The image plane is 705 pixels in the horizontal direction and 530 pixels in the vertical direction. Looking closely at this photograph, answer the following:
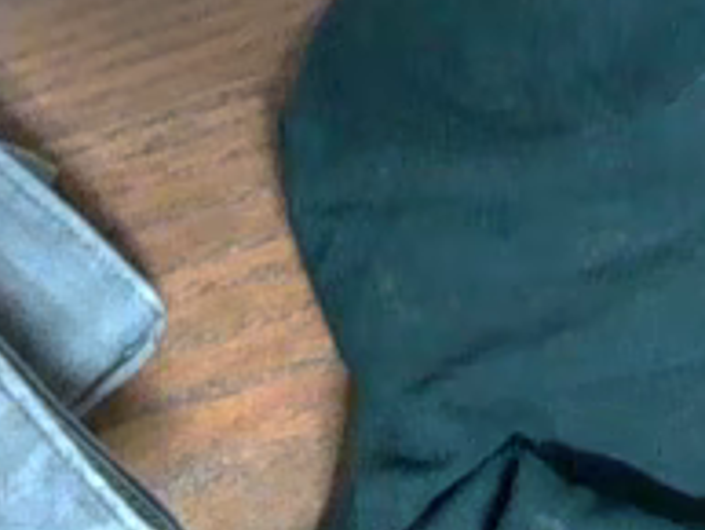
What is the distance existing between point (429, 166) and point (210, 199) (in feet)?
0.19

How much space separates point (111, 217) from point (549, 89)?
12.3cm

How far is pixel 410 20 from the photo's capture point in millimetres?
344

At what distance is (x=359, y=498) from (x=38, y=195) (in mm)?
103

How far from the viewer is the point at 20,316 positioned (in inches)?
11.89

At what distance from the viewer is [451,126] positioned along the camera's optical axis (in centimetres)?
33.6

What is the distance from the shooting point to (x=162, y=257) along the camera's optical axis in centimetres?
33.8

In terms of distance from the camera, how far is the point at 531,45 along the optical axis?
343mm

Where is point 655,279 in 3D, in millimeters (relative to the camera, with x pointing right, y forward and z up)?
(85, 331, -3)

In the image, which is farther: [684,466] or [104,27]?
[104,27]

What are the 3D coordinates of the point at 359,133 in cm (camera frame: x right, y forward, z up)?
(0.4, 33.1, 3.4)

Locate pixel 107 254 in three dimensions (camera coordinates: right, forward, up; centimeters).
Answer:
(-5.6, 30.8, 0.2)

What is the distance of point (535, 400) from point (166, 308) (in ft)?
0.33

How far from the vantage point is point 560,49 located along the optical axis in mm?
343

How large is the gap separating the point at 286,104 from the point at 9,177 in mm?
73

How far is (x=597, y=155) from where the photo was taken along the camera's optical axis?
338 millimetres

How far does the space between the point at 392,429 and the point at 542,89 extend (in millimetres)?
106

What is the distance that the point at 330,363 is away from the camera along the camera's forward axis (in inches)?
13.00

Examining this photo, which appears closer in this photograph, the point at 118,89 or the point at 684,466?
the point at 684,466

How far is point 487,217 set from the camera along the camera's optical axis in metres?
0.34
